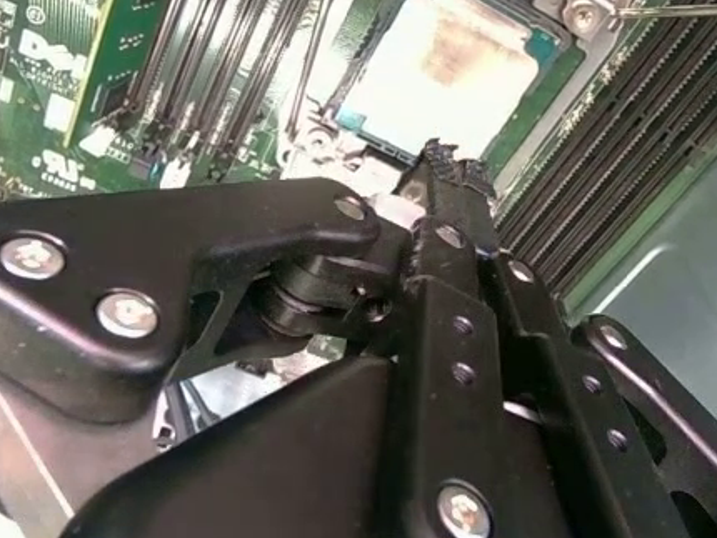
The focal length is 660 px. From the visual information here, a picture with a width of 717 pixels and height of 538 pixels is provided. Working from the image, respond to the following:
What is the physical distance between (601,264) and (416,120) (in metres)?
0.087

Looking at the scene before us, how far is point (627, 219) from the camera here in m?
0.214

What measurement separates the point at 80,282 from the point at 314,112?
0.449ft

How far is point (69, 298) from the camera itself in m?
0.069

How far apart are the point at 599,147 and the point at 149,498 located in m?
0.178

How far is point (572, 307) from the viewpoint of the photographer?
0.238 m

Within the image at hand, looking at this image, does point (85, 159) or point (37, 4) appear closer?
point (37, 4)

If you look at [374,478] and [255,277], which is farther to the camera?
[255,277]

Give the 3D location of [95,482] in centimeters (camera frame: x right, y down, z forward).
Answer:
(-2.4, 2.0, 6.4)

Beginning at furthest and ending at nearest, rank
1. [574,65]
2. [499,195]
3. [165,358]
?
[499,195], [574,65], [165,358]

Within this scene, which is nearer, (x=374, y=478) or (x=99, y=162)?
(x=374, y=478)

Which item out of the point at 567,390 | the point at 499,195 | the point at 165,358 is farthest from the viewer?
the point at 499,195

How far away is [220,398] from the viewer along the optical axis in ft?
0.986

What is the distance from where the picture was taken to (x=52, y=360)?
0.066m

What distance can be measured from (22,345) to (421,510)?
0.134 feet

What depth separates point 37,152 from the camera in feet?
0.708

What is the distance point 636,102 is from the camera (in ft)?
0.624

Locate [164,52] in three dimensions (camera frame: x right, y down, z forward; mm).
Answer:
(-55, -62, 188)

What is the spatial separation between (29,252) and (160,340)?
0.017 metres

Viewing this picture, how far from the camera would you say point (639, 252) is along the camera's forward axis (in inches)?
8.69

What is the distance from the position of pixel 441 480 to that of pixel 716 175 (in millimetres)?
179

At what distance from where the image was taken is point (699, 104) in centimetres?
18.8

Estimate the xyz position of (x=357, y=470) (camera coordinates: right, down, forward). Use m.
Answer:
(0.000, 0.021, 0.071)
